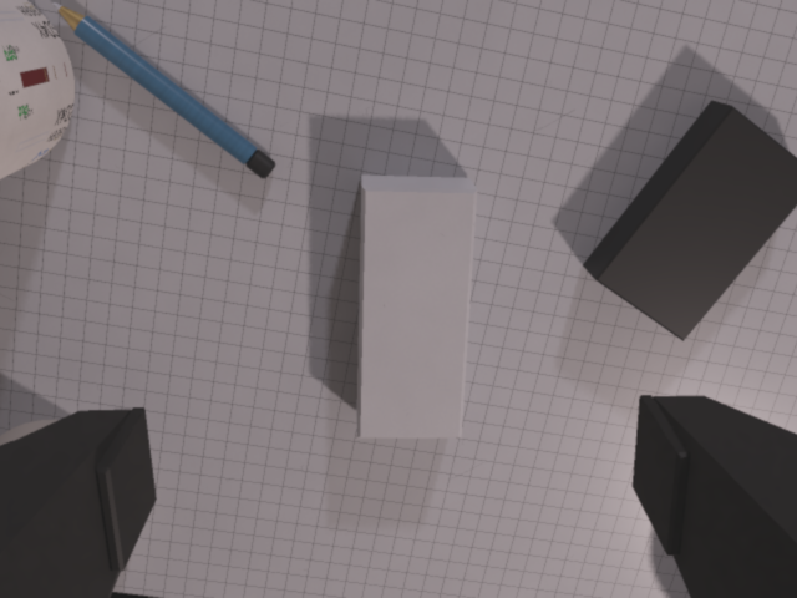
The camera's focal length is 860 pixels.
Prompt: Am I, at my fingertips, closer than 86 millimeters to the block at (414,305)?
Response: no

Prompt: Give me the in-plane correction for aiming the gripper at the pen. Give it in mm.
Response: left: 78 millimeters / up: 34 millimeters

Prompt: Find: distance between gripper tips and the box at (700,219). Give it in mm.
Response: about 223 millimeters

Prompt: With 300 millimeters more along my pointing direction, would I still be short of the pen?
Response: no

